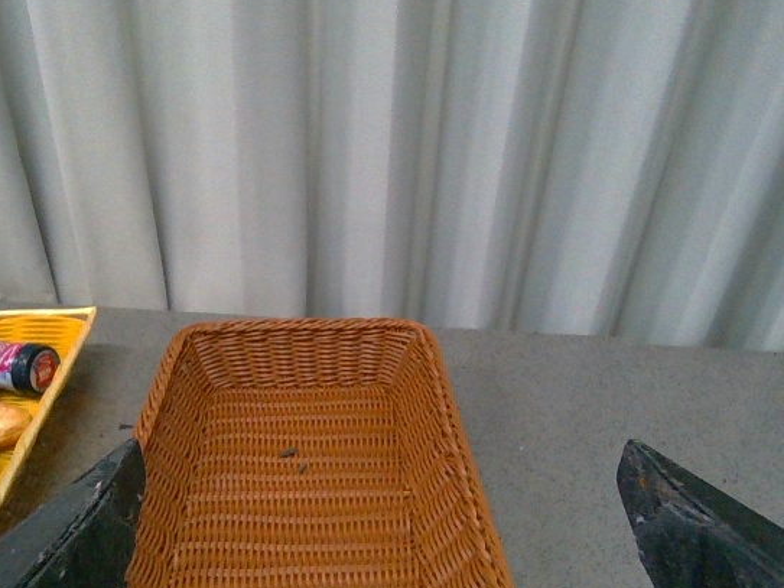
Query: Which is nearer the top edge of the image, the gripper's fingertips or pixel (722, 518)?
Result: The gripper's fingertips
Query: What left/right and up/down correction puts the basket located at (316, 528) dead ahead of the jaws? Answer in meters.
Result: Left by 0.013 meters, then down by 0.263 meters
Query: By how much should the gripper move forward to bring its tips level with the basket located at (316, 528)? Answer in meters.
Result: About 0.208 meters
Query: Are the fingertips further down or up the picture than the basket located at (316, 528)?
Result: Up
